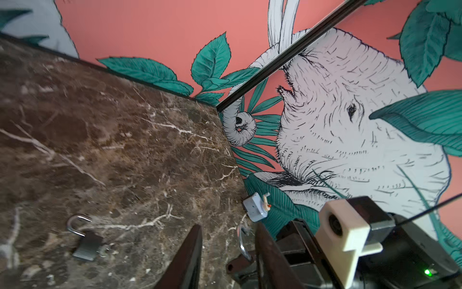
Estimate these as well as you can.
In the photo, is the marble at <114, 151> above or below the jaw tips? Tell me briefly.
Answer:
The marble at <114, 151> appears above the jaw tips in the photo.
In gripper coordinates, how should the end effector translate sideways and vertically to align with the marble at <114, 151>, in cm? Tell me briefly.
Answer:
Shift 24.3 cm to the left and 9.5 cm down.
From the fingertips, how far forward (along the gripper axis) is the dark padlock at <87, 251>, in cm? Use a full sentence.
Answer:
Moving straight along its axis, the tool tip reaches the level of the dark padlock at <87, 251> after 9.4 cm.
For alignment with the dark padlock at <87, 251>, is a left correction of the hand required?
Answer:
Yep.
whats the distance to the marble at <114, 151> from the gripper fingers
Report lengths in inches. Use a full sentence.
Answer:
The gap from the gripper tips to the marble at <114, 151> is around 14.3 in.
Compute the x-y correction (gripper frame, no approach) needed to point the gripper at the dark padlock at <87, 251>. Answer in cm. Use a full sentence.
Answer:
Move the gripper 21.4 cm to the left and 17.2 cm down.
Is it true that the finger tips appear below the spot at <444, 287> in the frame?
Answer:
Nope.
